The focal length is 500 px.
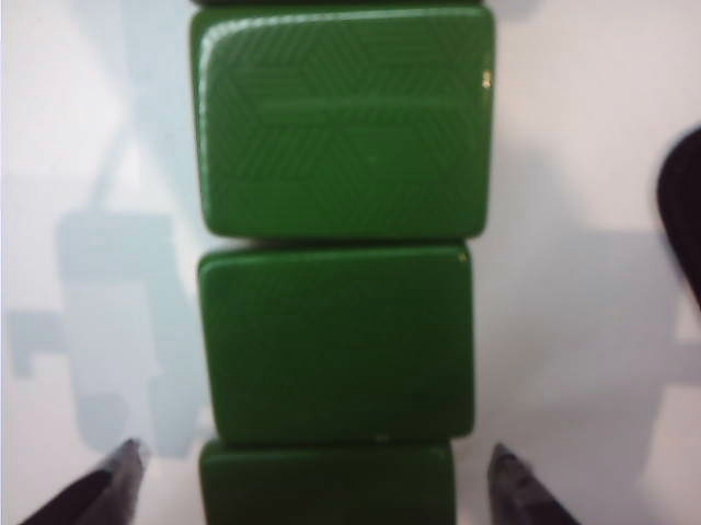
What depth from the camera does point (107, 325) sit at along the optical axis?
12.8 cm

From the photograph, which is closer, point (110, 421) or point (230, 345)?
point (230, 345)

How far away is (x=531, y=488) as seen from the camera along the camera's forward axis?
0.084 meters

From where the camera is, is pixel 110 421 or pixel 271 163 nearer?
pixel 271 163

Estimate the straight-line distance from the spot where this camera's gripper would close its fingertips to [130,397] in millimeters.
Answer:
63

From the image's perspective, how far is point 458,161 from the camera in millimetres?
71

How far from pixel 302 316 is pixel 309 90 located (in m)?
0.034

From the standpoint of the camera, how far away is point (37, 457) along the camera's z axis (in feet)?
0.452

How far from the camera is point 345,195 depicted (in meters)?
0.073

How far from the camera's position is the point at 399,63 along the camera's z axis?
69 millimetres

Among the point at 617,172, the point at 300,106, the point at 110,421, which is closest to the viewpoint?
the point at 300,106

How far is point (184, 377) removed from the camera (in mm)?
130

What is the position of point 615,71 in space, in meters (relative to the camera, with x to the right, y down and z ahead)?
(0.055, -0.042, 0.108)

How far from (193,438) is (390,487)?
0.233 feet

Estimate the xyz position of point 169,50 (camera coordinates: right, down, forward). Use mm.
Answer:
(-43, -48, 113)

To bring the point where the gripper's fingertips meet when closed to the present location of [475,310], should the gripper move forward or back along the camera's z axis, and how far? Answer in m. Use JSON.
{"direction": "forward", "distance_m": 0.026}

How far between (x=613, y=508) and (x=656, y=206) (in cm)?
7.8

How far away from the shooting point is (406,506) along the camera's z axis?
3.30 inches

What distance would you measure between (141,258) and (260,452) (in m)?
0.064

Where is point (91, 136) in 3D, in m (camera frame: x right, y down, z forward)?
(-0.063, -0.030, 0.118)

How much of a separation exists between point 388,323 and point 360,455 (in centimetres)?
2.3

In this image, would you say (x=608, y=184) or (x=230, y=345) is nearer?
(x=230, y=345)

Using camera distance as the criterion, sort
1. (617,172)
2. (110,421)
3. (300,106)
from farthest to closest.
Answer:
(110,421) > (617,172) > (300,106)

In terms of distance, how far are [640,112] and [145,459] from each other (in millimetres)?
150

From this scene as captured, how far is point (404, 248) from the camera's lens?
0.246ft

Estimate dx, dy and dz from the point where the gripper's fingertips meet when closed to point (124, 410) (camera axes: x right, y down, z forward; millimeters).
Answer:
(-53, 1, 38)

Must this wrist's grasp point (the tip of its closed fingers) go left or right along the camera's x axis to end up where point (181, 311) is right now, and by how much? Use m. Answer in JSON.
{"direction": "left", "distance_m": 0.036}
